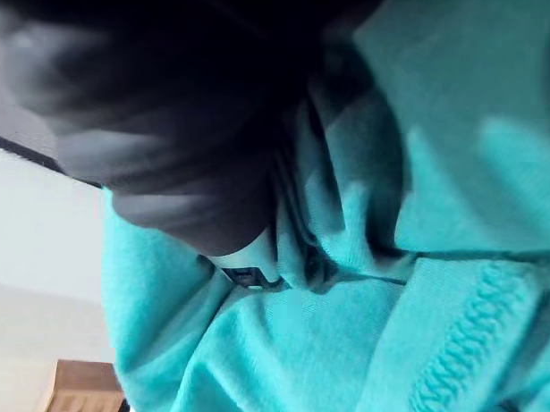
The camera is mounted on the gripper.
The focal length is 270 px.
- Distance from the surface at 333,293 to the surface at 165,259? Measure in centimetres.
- Approximately 5.2 centimetres
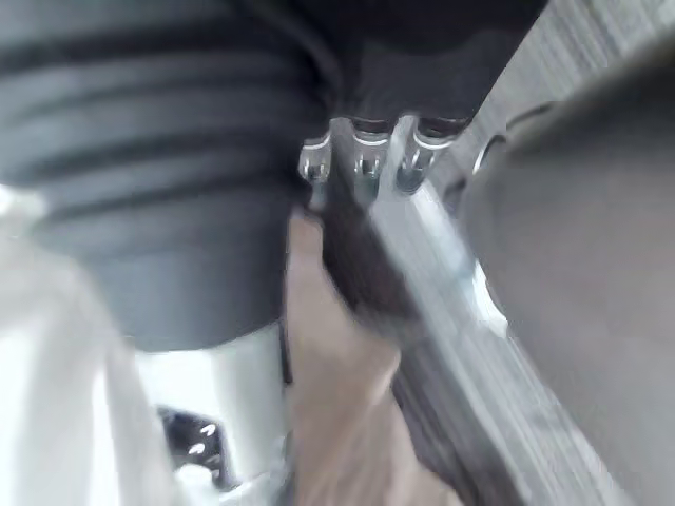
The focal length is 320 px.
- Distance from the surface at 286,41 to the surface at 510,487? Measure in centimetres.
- Approximately 76.0 centimetres
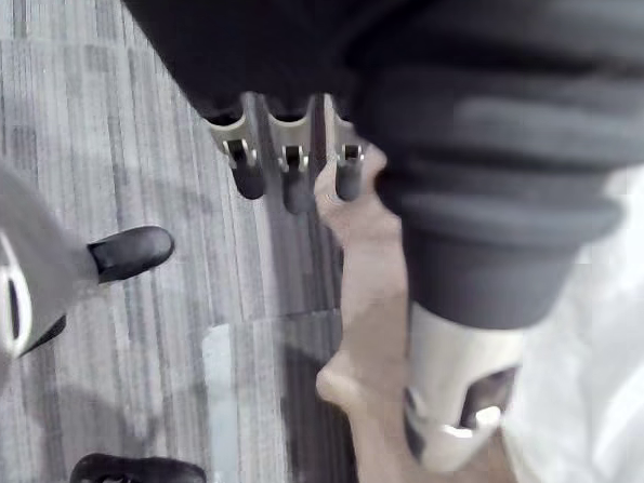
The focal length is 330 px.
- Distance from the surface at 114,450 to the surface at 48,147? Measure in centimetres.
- Approximately 49.9 centimetres
